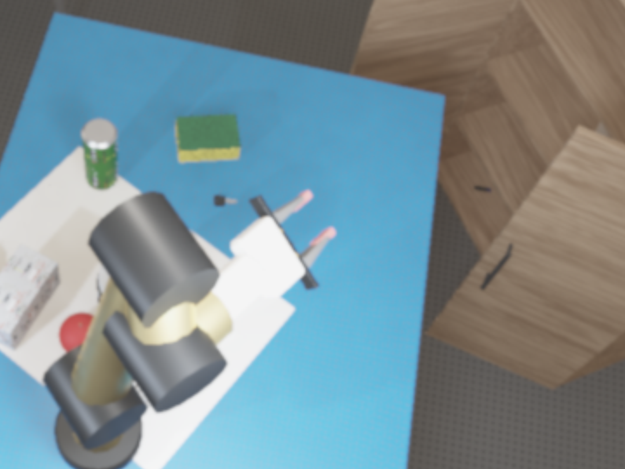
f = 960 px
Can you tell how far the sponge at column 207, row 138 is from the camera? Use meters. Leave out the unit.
1.56
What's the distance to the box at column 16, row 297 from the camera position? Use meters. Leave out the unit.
1.34
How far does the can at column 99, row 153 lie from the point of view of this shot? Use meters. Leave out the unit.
1.42
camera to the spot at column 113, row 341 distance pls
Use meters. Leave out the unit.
0.98
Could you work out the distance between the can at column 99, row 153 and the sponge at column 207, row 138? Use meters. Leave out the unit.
0.20
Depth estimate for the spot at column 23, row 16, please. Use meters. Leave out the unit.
2.59
